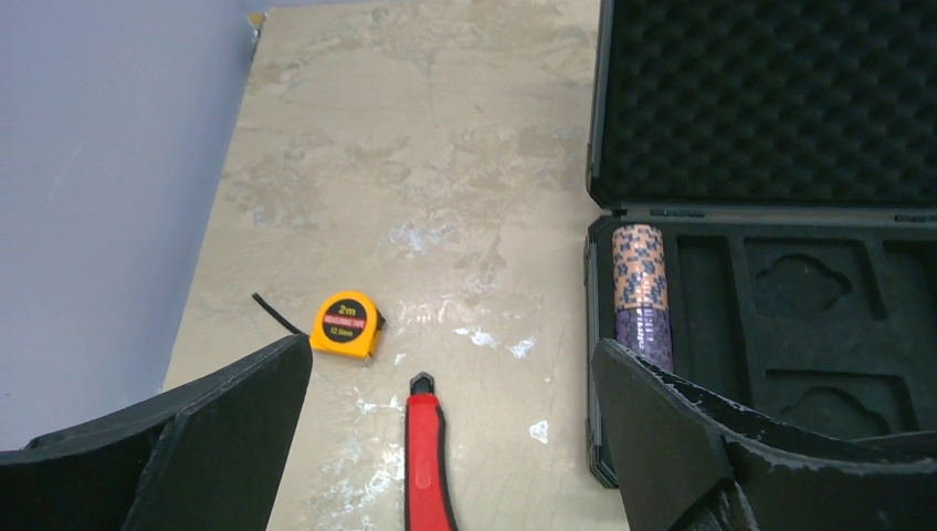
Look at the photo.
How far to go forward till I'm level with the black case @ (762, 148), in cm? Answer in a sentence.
The forward distance from the fingertips along the gripper's pointing direction to the black case @ (762, 148) is 24.8 cm.

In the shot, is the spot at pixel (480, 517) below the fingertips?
Yes.

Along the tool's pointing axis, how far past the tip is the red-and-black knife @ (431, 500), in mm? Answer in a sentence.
Measured along the approach axis, the fingertips are short of the red-and-black knife @ (431, 500) by 27 mm.

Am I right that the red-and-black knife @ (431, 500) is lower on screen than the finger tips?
Yes.

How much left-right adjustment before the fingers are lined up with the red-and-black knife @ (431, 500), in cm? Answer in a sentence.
Centering the tool tip on the red-and-black knife @ (431, 500) calls for a sideways translation of 2.5 cm to the left.

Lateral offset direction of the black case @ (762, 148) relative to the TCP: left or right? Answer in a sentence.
To reach the black case @ (762, 148), the hand has to go right.

